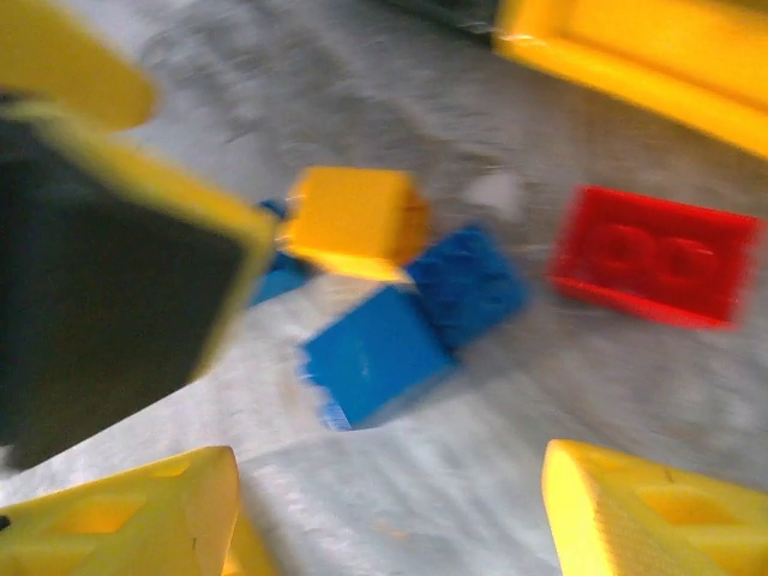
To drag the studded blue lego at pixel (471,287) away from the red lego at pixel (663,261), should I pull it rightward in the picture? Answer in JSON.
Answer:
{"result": "no"}
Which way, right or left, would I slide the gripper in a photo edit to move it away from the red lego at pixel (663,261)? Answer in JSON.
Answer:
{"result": "left"}
